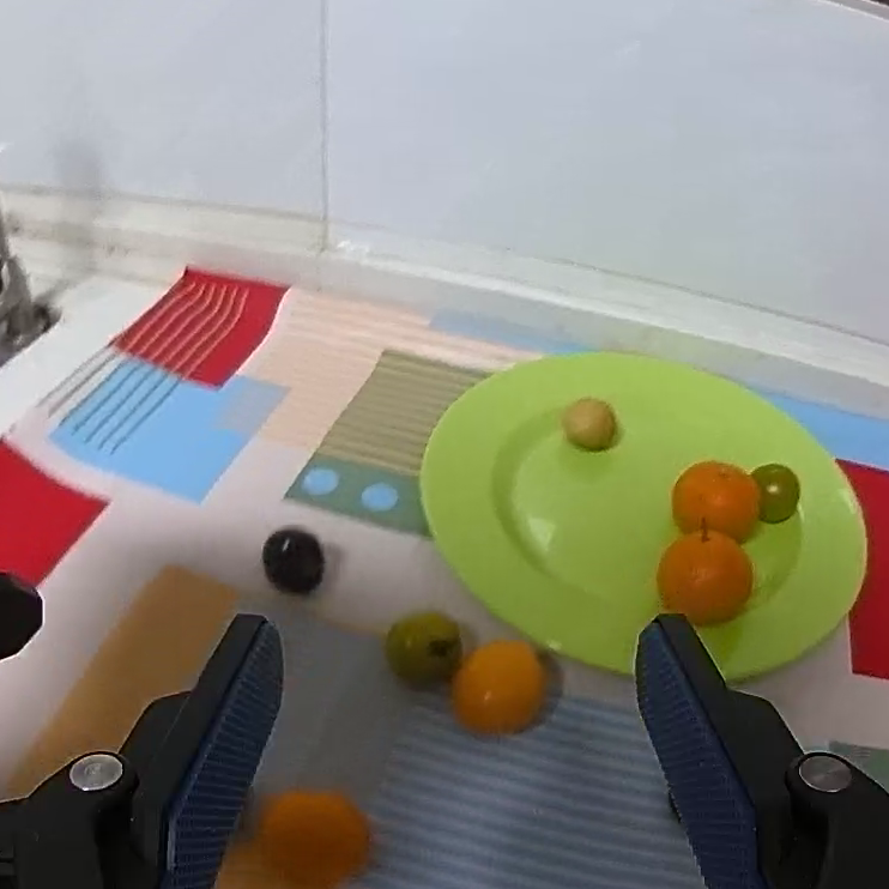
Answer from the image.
> Would the camera flash's light be stronger by the time it reached the sink faucet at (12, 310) than at the orange at (497, 689)?
[A] yes [B] no
[B]
> If the sink faucet and the orange at (497, 689) swapped places, would the sink faucet look smaller to the camera afterward?
[A] no [B] yes
[A]
> If a robot mixed up left and right and fetched what it thought was the right one of the sink faucet and the orange at (497, 689) in this image, which would it bring, the orange at (497, 689) or the sink faucet?
[A] the orange [B] the sink faucet
[B]
> Was the camera aimed too far right to have the sink faucet centred?
[A] yes [B] no
[A]
